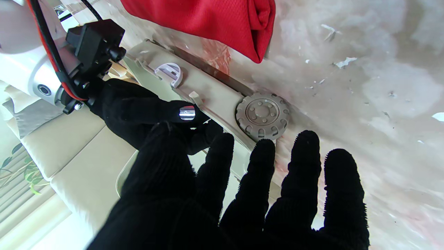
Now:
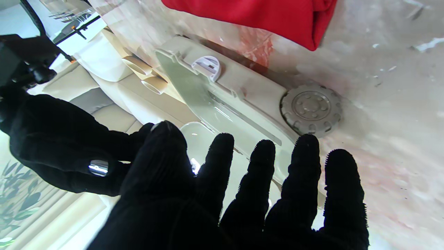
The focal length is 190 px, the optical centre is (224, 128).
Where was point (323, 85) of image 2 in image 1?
[274, 93]
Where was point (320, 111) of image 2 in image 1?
[269, 117]
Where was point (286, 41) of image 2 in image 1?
[240, 52]
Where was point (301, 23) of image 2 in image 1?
[244, 39]
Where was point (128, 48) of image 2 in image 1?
hidden
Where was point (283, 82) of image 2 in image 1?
[241, 90]
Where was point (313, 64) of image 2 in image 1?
[263, 74]
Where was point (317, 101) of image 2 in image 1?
[268, 108]
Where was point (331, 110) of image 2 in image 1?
[278, 116]
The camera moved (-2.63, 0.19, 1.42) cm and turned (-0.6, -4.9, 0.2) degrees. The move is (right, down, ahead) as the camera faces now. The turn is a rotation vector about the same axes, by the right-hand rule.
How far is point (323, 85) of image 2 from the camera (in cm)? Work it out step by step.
Same point in image 1: (274, 93)
Lens distortion: small
Without the rotation = (274, 93) rotated by (0.6, 4.9, -0.2) degrees = (292, 90)
Shift in x = 292 − 323 = -31 px
Pixels from centre = 292 − 224 = 68 px
Depth = (focal length × move right − pixels from centre × move ahead) ÷ shift = (190 × (-2.63) − 68 × 1.42) ÷ (-31) = (-499.7 − 96.56) ÷ (-31) = -596.26 ÷ (-31) = 19.2 cm
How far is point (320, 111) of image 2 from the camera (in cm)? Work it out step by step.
Same point in image 1: (269, 117)
Lens distortion: small
Without the rotation = (269, 117) rotated by (0.6, 4.9, -0.2) degrees = (287, 115)
Shift in x = 287 − 320 = -33 px
Pixels from centre = 287 − 224 = 63 px
Depth = (focal length × move right − pixels from centre × move ahead) ÷ shift = (190 × (-2.63) − 63 × 1.42) ÷ (-33) = (-499.7 − 89.46) ÷ (-33) = -589.16 ÷ (-33) = 17.9 cm
